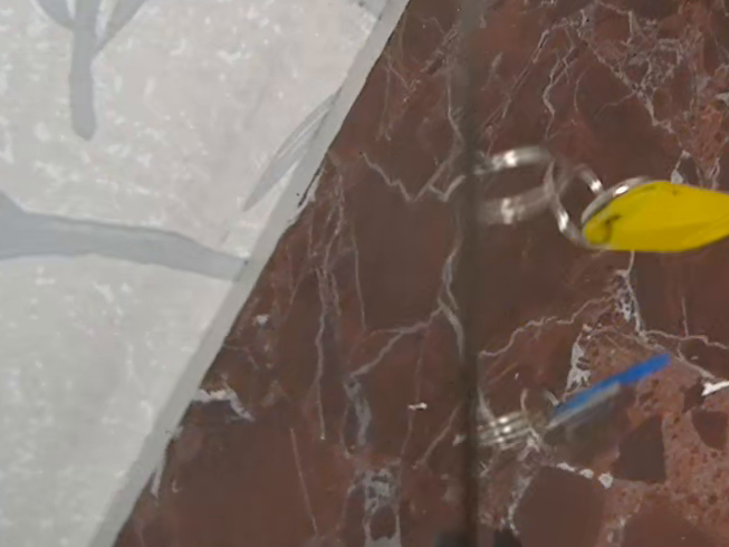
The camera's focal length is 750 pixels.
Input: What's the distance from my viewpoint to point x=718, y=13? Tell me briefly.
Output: From the lens, point x=718, y=13 is about 0.322 m away.
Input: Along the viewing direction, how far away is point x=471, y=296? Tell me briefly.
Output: Point x=471, y=296 is at a depth of 0.403 m.
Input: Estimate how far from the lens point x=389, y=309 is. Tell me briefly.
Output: In this image, the depth of point x=389, y=309 is roughly 0.442 m.
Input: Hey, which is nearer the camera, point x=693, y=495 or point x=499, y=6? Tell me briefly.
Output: For point x=693, y=495 versus point x=499, y=6, closer to the camera is point x=693, y=495.
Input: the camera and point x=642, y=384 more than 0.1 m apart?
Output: Yes
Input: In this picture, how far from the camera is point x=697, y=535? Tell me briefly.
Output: The estimated depth of point x=697, y=535 from the camera is 0.310 m.
